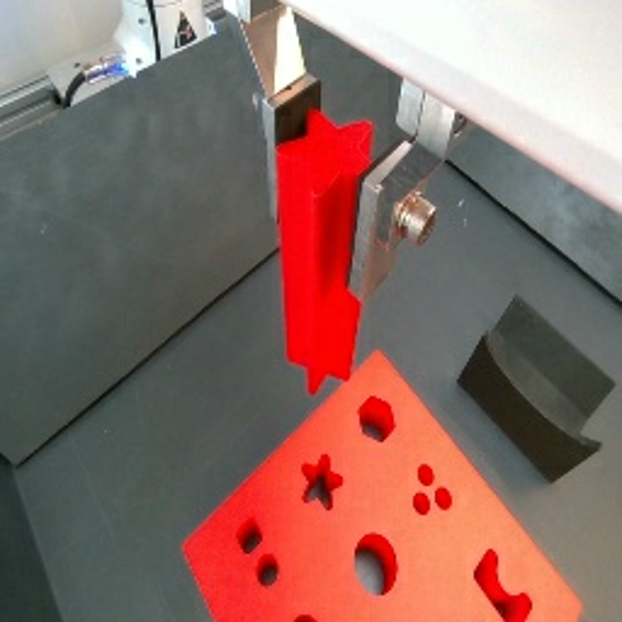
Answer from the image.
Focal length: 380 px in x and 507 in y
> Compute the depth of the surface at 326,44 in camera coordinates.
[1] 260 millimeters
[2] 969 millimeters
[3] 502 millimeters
3
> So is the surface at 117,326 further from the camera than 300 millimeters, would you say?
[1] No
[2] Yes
2
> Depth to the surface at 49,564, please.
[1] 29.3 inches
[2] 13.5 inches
2
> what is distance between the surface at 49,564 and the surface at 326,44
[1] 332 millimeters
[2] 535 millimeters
2
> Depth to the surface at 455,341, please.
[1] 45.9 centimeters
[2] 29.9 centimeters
1
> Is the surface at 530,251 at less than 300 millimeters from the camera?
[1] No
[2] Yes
1
